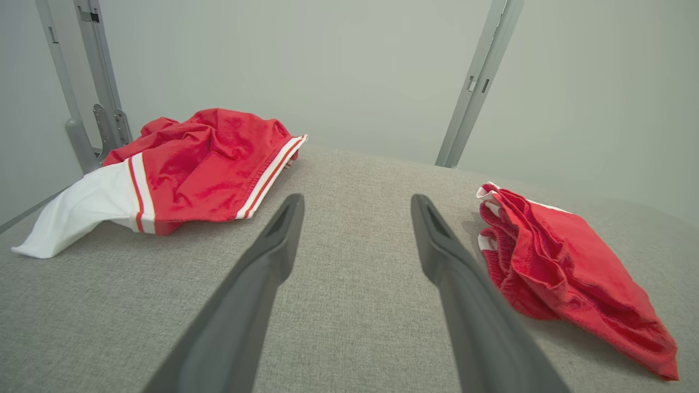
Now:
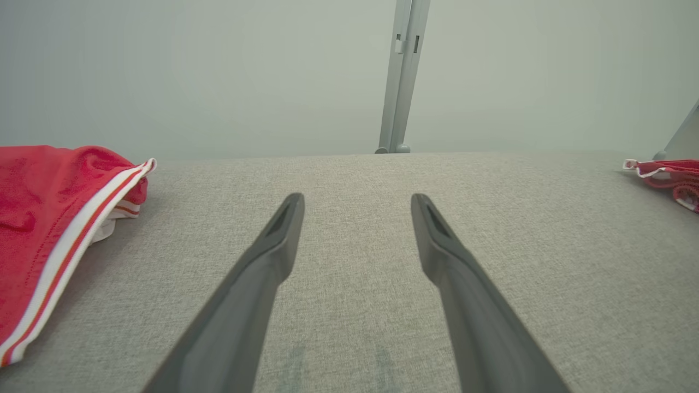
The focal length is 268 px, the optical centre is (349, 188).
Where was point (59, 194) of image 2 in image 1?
[269, 142]
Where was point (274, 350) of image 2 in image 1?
[376, 247]
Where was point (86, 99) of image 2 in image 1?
[228, 85]
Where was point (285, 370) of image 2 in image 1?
[382, 257]
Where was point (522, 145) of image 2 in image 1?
[565, 189]
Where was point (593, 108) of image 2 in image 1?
[640, 168]
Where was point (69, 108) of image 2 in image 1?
[214, 89]
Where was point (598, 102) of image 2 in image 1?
[645, 164]
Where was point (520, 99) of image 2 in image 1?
[569, 147]
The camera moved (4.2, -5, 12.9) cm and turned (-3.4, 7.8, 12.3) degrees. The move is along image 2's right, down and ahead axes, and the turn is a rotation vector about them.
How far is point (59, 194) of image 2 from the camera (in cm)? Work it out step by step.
Match in image 1: (269, 142)
Lens distortion: too large to triangulate
Estimated depth ≈ 16.5 cm
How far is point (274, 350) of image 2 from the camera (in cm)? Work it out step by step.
Match in image 1: (376, 247)
Lens distortion: small
Without the rotation = (376, 247) rotated by (3.4, -7.8, -12.3) degrees = (350, 227)
Shift in y = 227 - 350 = -123 px
Pixels from centre = 227 - 188 = 39 px
Depth = (focal length * move down - pixels from centre * move ahead) / shift = (268 * (-5) - 39 * 12.9) / (-123) = (-1340 - 503.1) / (-123) = -1843.1 / (-123) = 15.0 cm
